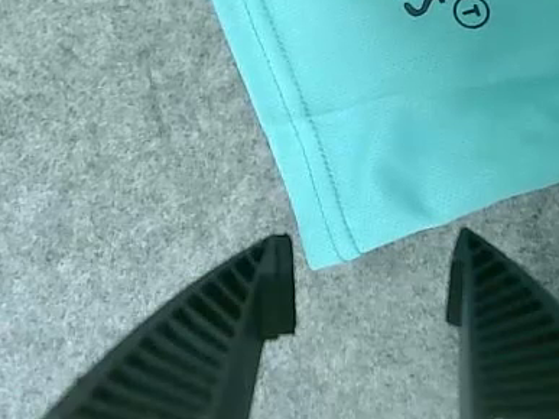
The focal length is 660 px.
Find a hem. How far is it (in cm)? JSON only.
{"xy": [262, 70], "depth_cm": 21.8}
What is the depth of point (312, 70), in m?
0.215
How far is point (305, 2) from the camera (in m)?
0.213
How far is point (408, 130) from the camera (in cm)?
21.3
